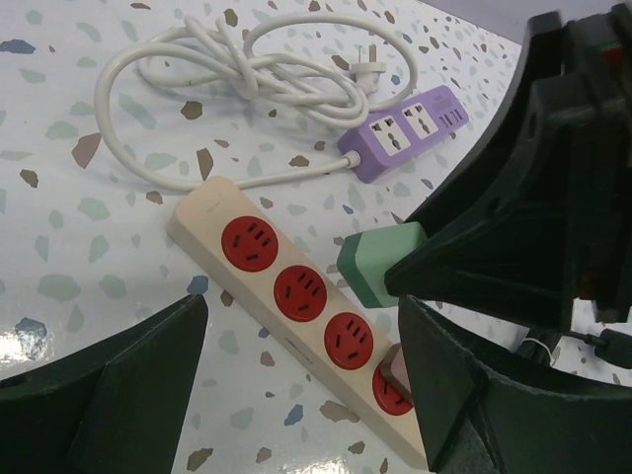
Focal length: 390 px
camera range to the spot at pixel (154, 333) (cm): 10.1
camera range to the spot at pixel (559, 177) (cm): 11.5
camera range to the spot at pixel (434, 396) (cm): 10.3
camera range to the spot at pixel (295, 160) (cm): 31.8
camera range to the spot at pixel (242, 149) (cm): 29.7
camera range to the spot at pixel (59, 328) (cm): 20.3
